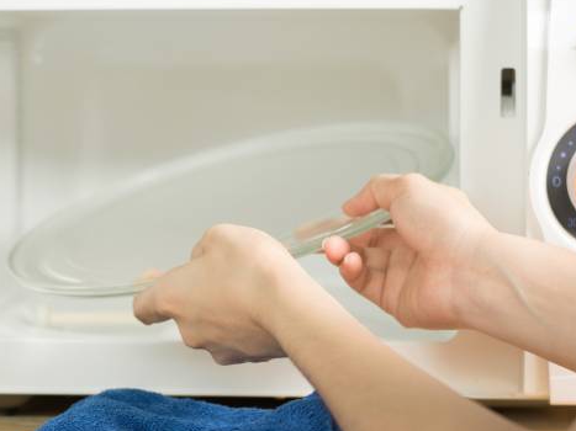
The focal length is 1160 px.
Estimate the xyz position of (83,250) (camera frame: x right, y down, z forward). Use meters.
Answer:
(-0.18, 0.03, 1.02)

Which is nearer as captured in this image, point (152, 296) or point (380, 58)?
point (152, 296)

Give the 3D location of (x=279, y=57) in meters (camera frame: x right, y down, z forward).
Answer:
(-0.01, -0.15, 1.08)

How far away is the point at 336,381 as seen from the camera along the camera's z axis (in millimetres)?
560

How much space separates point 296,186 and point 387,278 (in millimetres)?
221

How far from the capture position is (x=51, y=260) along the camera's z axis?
99 cm

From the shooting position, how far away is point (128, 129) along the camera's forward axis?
1110 millimetres

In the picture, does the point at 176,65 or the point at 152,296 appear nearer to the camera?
the point at 152,296

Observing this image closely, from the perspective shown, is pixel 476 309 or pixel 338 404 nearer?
pixel 338 404

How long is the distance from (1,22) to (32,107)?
109mm

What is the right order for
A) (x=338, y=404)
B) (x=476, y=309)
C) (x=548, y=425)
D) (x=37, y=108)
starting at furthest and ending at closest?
1. (x=37, y=108)
2. (x=548, y=425)
3. (x=476, y=309)
4. (x=338, y=404)

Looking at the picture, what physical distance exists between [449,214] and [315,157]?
0.92 ft

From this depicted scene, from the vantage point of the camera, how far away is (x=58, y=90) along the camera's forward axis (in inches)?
43.6

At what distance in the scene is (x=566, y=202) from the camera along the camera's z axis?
0.87m

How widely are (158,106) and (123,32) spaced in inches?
3.0

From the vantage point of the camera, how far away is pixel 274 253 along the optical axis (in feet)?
2.39

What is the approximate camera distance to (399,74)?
3.51 ft

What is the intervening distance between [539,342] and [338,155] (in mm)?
361

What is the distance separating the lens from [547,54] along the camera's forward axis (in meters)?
0.87

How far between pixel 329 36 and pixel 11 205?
1.10 ft

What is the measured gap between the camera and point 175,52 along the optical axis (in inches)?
42.9

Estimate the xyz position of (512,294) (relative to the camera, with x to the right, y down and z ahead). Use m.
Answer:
(0.15, 0.05, 0.77)

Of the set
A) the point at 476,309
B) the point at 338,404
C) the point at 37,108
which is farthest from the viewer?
the point at 37,108
